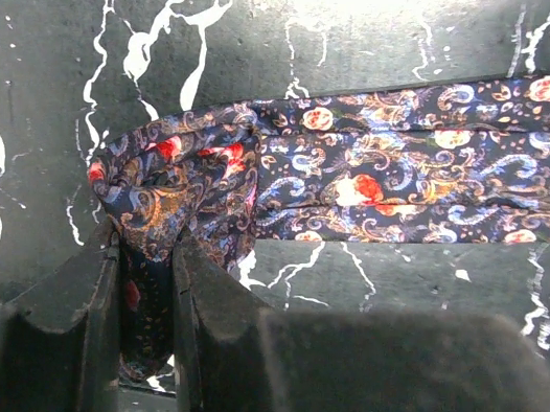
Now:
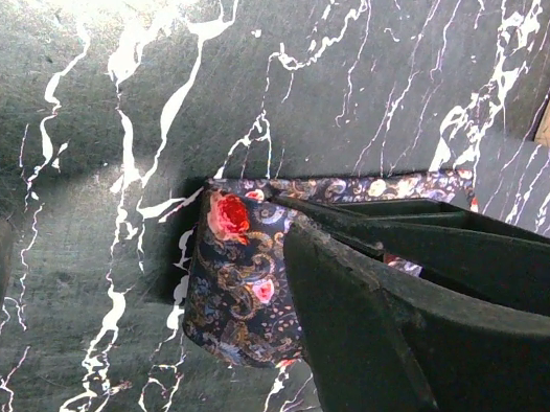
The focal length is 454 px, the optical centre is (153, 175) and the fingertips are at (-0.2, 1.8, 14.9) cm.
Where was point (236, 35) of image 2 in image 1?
[238, 14]
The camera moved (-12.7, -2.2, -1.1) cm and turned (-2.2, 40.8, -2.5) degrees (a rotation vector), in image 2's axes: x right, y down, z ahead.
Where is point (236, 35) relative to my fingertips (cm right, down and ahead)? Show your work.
Match in image 1: (238, 14)
Lens distortion: small
With the camera's turn undone = (238, 14) rotated by (2.2, -40.8, 2.5) degrees = (-103, -33)
Disparity in x = -103 - 236 = -339 px
Pixels from centre = -103 - 153 = -256 px
Depth = (focal length * move right - pixels from centre * move ahead) / disparity = (454 * (-12.7) - (-256) * (-1.1)) / (-339) = (-5765.8 - 281.6) / (-339) = -6047.4 / (-339) = 17.8 cm
Right of the camera = (x - centre x) * depth / focal length = (236 - 153) * 17.8 / 454 = 3.3 cm
Down from the camera = (y - centre y) * depth / focal length = (35 - 175) * 17.8 / 454 = -5.5 cm
From the fingertips = (right, down, depth) - fingertips = (3.3, -5.5, 17.8) - (-0.2, 1.8, 14.9) = (3.5, -7.3, 2.9) cm
Between the fingers? no
